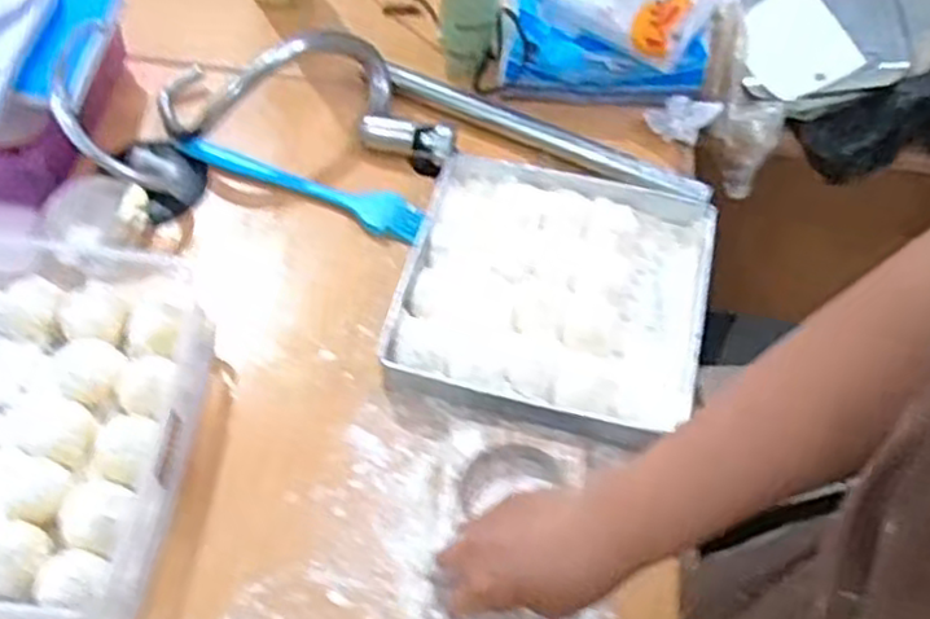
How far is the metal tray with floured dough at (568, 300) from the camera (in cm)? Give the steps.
Edge pixels: (403, 266), (702, 341)
Real span parallel to the image plane: about 24.7 cm
Apparent span = sqrt((702 - 403)^2 + (341 - 266)^2) = 308 px
Focal length: about 830 px
Depth = focal length * real span / apparent span = 830 * 24.7 / 308 = 66.6 cm
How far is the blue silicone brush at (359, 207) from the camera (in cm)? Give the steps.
Edge pixels: (177, 149), (423, 220)
Real span parallel to the image plane: about 22.9 cm
Apparent span = sqrt((423 - 177)^2 + (220 - 149)^2) = 256 px
Depth = focal length * real span / apparent span = 830 * 22.9 / 256 = 74.2 cm
